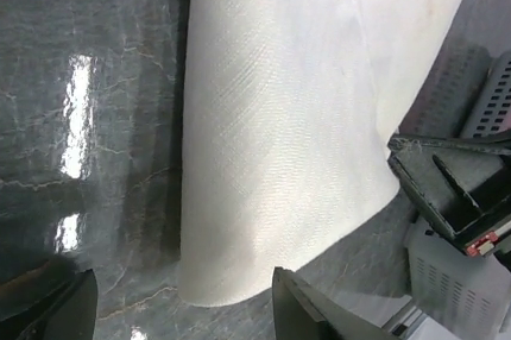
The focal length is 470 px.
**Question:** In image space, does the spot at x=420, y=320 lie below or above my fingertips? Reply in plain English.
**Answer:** The spot at x=420, y=320 appears below the fingertips in the image.

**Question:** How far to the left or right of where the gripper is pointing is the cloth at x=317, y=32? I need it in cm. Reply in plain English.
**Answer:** The TCP must translate sideways to align with the cloth at x=317, y=32, by 5.3cm right.

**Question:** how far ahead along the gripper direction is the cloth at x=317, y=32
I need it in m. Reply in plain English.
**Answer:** The forward offset of the cloth at x=317, y=32 from the gripper's fingertips along the gripper's axis is 0.095m.

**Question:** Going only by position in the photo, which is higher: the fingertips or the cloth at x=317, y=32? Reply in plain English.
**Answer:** The cloth at x=317, y=32 is higher in the photo.

